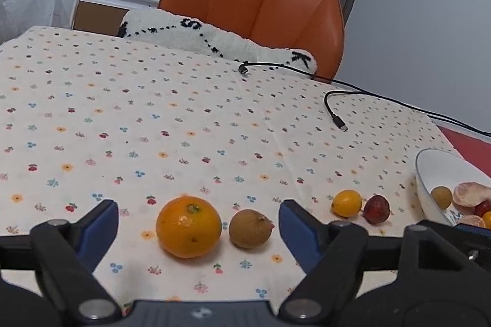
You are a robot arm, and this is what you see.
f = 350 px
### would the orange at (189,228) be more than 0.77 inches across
Yes

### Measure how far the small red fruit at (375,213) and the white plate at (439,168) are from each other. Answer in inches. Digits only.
6.6

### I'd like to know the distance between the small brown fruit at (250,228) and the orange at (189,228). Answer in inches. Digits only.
1.8

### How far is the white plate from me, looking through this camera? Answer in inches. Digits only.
14.2

